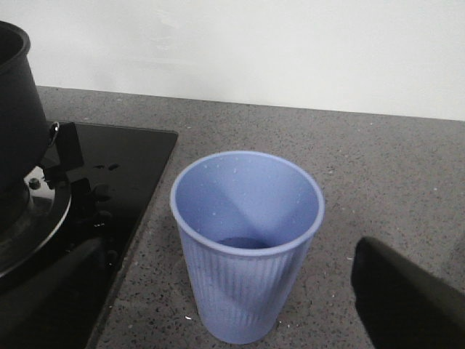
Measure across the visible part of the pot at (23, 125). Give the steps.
Actual size: about 11.0 cm
Opposite edges: (24, 31), (24, 176)
Apparent size = 176 - 31 = 145 px
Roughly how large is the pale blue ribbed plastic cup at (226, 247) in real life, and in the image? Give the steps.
Actual size: about 11.0 cm
Opposite edges: (198, 310), (269, 155)
Apparent size = sqrt((269 - 198)^2 + (310 - 155)^2) = 170 px
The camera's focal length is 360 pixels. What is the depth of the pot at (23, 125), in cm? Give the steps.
Depth = focal length * actual size / apparent size = 360 * 11.0 / 145 = 27.3 cm
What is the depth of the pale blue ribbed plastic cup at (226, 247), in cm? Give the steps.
Depth = focal length * actual size / apparent size = 360 * 11.0 / 170 = 23.3 cm
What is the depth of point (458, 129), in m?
0.492
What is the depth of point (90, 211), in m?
0.324
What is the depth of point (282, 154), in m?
0.417
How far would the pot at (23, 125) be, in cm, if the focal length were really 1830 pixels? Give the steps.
Depth = focal length * actual size / apparent size = 1830 * 11.0 / 145 = 138.8 cm
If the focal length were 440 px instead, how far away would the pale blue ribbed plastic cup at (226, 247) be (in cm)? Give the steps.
Depth = focal length * actual size / apparent size = 440 * 11.0 / 170 = 28.5 cm
